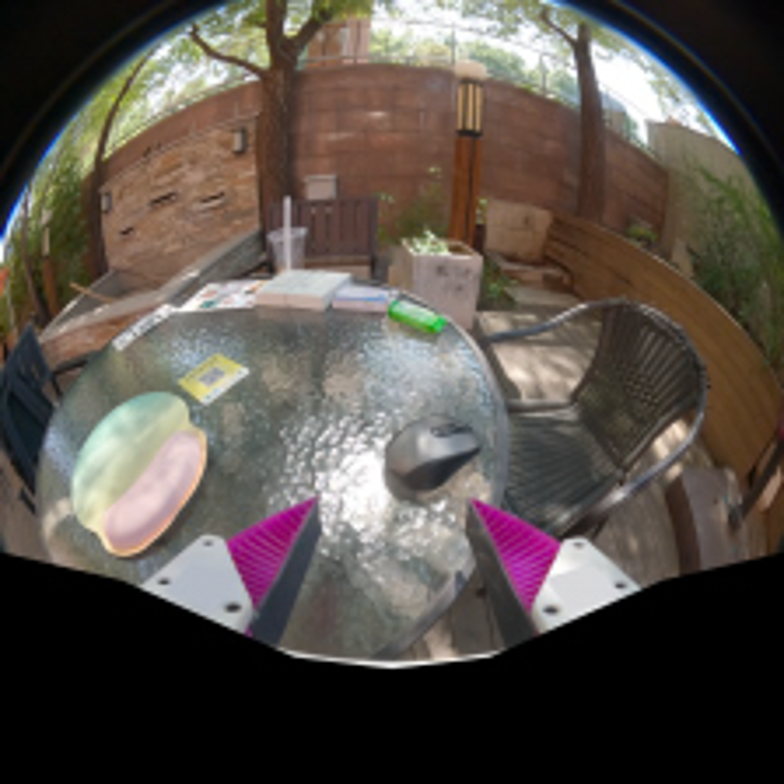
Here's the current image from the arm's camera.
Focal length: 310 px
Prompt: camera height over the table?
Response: 23.5 cm

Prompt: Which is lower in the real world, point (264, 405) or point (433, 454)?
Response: Point (264, 405)

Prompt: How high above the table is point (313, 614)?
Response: 0.0 cm

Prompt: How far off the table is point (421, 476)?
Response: 1.8 cm

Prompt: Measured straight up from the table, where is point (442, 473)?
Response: 1.7 cm

